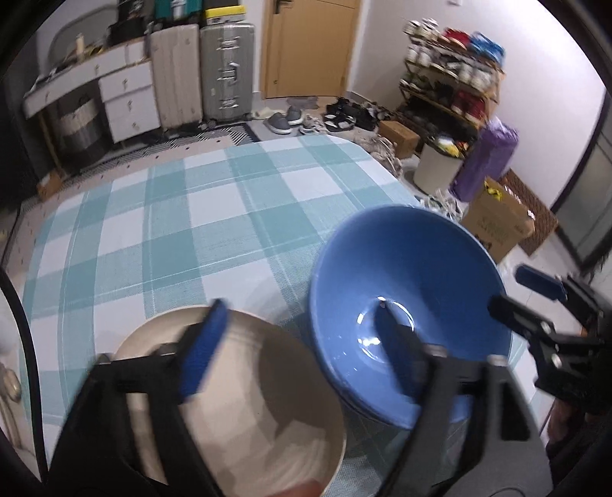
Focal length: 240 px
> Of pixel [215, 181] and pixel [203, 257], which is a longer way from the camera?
pixel [215, 181]
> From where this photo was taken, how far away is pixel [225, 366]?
roughly 19.9 cm
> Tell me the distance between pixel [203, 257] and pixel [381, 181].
roughly 39.2 cm
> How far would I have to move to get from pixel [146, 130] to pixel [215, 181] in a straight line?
roughly 171.9 cm
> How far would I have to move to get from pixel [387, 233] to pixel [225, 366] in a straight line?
roughly 21.6 cm
